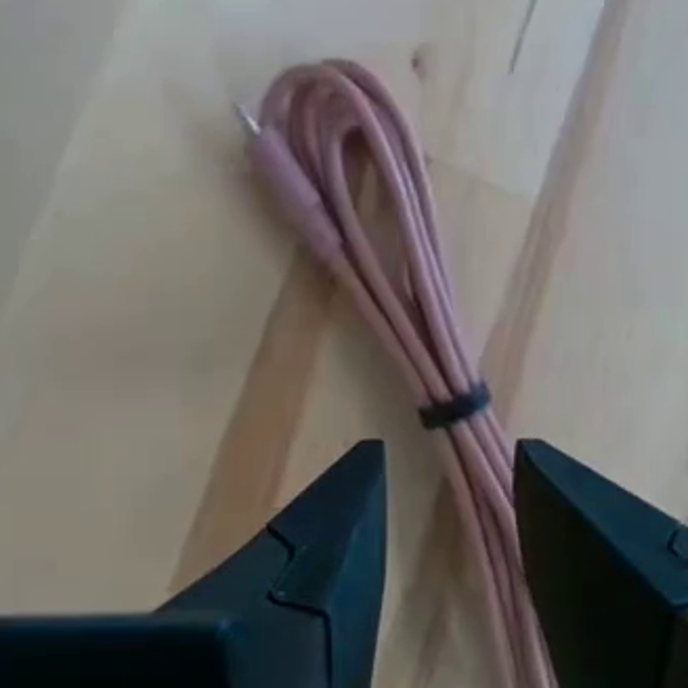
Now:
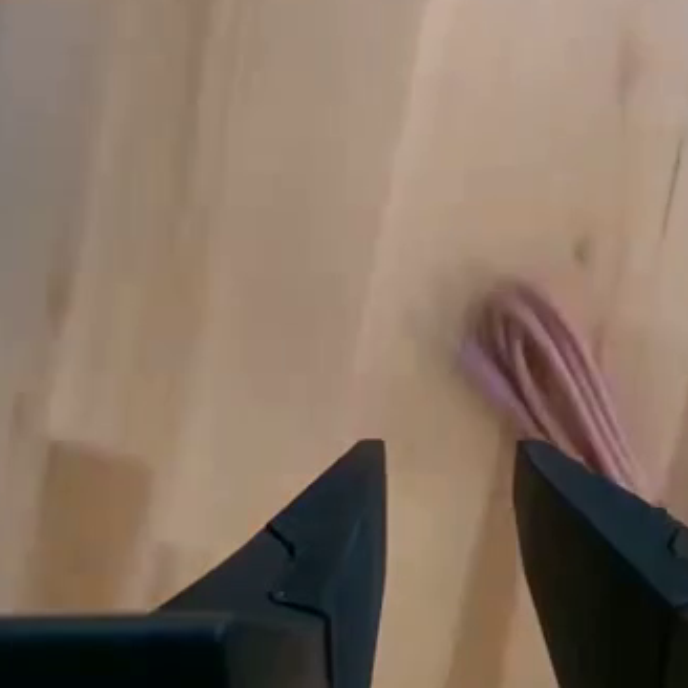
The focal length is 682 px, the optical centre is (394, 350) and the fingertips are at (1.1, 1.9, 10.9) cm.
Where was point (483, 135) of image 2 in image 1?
out of view
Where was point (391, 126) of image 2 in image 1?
out of view
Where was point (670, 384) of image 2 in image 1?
[498, 244]
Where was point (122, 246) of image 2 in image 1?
out of view
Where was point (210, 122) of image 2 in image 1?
out of view
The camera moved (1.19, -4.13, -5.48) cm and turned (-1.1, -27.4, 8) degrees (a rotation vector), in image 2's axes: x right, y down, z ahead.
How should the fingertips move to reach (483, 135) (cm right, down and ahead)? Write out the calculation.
Same point in image 1: out of view, so can't triangulate
Depth by eye ≈ 18.2 cm
Right of the camera = (x - centre x) * depth / focal length = (483 - 394) * 18.2 / 682 = 2.4 cm
Down from the camera = (y - centre y) * depth / focal length = (135 - 350) * 18.2 / 682 = -5.7 cm
Offset = (right, down, depth) - fingertips = (2.4, -5.7, 18.2) - (1.1, 1.9, 10.9) = (1.3, -7.6, 7.3) cm
If I closed now, would that point be between the fingertips? no
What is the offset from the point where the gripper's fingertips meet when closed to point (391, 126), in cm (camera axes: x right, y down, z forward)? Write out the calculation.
Same point in image 1: out of view, so can't triangulate
Depth by eye ≈ 18.7 cm
Right of the camera = (x - centre x) * depth / focal length = (391 - 394) * 18.7 / 682 = -0.1 cm
Down from the camera = (y - centre y) * depth / focal length = (126 - 350) * 18.7 / 682 = -6.1 cm
Offset = (right, down, depth) - fingertips = (-0.1, -6.1, 18.7) - (1.1, 1.9, 10.9) = (-1.2, -8.0, 7.8) cm
If I closed now, would that point be between the fingertips? no
